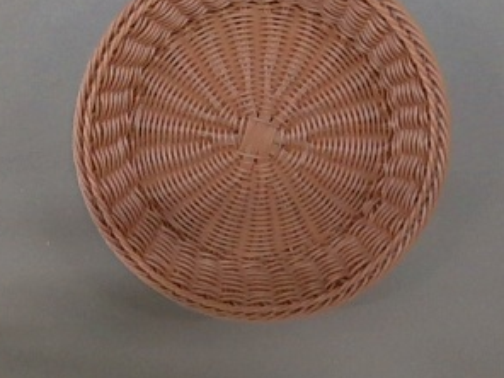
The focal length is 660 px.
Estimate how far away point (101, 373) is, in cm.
61.9
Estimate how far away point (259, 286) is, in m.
0.56
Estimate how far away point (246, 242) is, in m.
0.57
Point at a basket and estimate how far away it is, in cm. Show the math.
Location: (263, 128)
Edges: (77, 164), (445, 102)
Apparent size = sqrt((445 - 77)**2 + (164 - 102)**2) = 373 px
Actual size ~ 28.8 cm
Depth = focal length * actual size / apparent size = 660 * 28.8 / 373 = 51.0 cm
